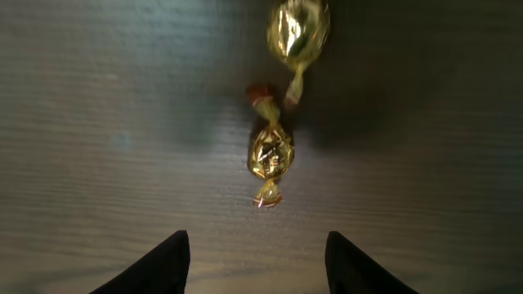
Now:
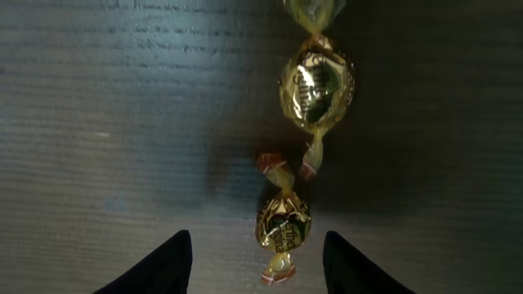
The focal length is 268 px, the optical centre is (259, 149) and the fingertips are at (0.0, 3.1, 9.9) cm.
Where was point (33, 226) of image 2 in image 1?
[51, 165]
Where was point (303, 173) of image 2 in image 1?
[287, 104]
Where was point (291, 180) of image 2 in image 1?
[277, 114]
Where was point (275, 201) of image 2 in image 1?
[263, 132]
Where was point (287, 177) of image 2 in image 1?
[273, 111]
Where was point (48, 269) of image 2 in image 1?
[66, 206]
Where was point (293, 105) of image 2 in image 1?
[277, 43]
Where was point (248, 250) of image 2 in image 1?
[241, 184]
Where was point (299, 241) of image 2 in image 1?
[284, 166]
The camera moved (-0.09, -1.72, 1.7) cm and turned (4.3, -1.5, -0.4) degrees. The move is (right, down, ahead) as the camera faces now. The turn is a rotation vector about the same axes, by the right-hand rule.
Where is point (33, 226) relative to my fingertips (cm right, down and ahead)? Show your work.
In image 1: (51, 165)
Lens distortion: small
Corrected for the turn = (51, 165) rotated by (-4.3, 1.5, 0.4) degrees = (60, 183)
Disparity in y = 183 - 226 = -43 px
Pixels from centre = 183 - 149 = 34 px
Depth = (focal length * move down - pixels from centre * move ahead) / disparity = (268 * (-1.72) - 34 * 1.7) / (-43) = (-460.96 - 57.8) / (-43) = -518.76 / (-43) = 12.1 cm
Right of the camera = (x - centre x) * depth / focal length = (33 - 259) * 12.1 / 268 = -10.2 cm
Down from the camera = (y - centre y) * depth / focal length = (226 - 149) * 12.1 / 268 = 3.5 cm
From the fingertips = (right, down, depth) - fingertips = (-10.2, 3.5, 12.1) - (0.0, 3.1, 9.9) = (-10.2, 0.4, 2.2) cm
Would the fingertips close on that exact spot? no
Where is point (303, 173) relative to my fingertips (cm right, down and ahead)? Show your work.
In image 1: (287, 104)
Lens distortion: small
Corrected for the turn = (287, 104) rotated by (-4.3, 1.5, 0.4) degrees = (294, 125)
Disparity in y = 125 - 173 = -48 px
Pixels from centre = 125 - 149 = -24 px
Depth = (focal length * move down - pixels from centre * move ahead) / disparity = (268 * (-1.72) - (-24) * 1.7) / (-48) = (-460.96 - (-40.8)) / (-48) = -420.16 / (-48) = 8.8 cm
Right of the camera = (x - centre x) * depth / focal length = (303 - 259) * 8.8 / 268 = 1.4 cm
Down from the camera = (y - centre y) * depth / focal length = (173 - 149) * 8.8 / 268 = 0.8 cm
From the fingertips = (right, down, depth) - fingertips = (1.4, 0.8, 8.8) - (0.0, 3.1, 9.9) = (1.4, -2.3, -1.1) cm
Would the fingertips close on that exact spot? no
